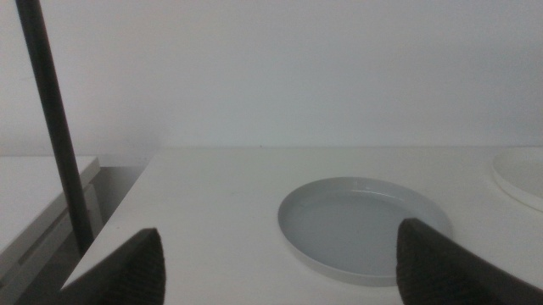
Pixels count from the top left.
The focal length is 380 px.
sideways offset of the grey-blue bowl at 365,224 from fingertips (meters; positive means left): -0.10
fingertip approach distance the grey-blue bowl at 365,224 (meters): 0.27
